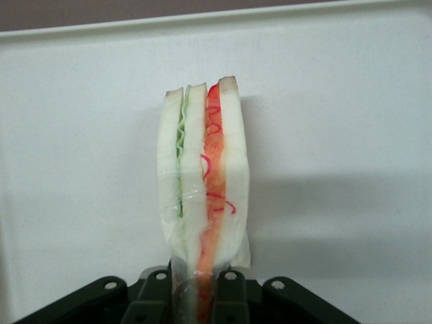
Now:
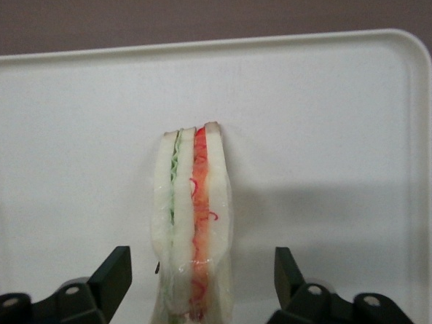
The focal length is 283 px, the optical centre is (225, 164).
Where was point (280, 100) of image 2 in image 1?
[303, 77]
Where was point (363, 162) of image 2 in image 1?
[393, 142]
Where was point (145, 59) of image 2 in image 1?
[156, 33]
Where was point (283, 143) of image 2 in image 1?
[305, 123]
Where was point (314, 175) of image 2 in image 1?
[339, 157]
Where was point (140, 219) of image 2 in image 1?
[154, 206]
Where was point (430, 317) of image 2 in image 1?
out of view
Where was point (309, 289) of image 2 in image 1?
on the gripper
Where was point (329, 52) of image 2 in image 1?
[357, 22]
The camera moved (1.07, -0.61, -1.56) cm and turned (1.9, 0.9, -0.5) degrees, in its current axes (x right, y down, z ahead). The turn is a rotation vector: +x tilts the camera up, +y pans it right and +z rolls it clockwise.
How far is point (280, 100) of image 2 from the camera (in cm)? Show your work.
Match in image 1: (303, 77)
Lens distortion: small
Corrected for the turn = (303, 77) rotated by (-1.9, -0.9, 0.5) degrees = (298, 88)
Shift in x = 298 - 280 = 18 px
Pixels from centre = 298 - 225 = 73 px
Depth = (focal length * move right - pixels from centre * move ahead) / shift = (283 * 1.07 - 73 * (-1.56)) / 18 = (302.81 - (-113.88)) / 18 = 416.69 / 18 = 23.1 cm
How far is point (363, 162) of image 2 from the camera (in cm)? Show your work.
Match in image 1: (393, 142)
Lens distortion: small
Corrected for the turn = (393, 142) rotated by (-1.9, -0.9, 0.5) degrees = (387, 153)
Shift in x = 387 - 363 = 24 px
Pixels from centre = 387 - 225 = 162 px
Depth = (focal length * move right - pixels from centre * move ahead) / shift = (283 * 1.07 - 162 * (-1.56)) / 24 = (302.81 - (-252.72)) / 24 = 555.53 / 24 = 23.1 cm
